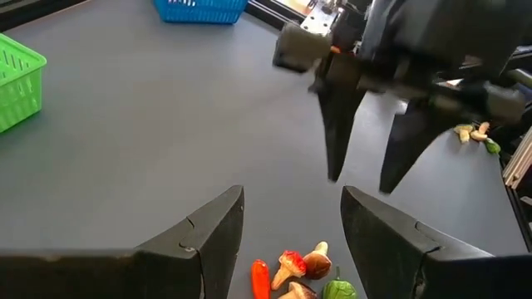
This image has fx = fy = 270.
1. which direction should the gripper slide sideways so it gets farther from the green basket at (22, 62)?
Right
2. The green basket at (22, 62) doesn't move. Which way, right or left, does the red chili at (259, 267) need to travel in the image to reach it?
Left
3. With respect to the green basket at (22, 62), does the red chili at (259, 267) appear down or up in the frame?
Down
4. gripper goes 20 cm forward, fingertips short of the green basket at (22, 62)? Reply YES or NO.
NO
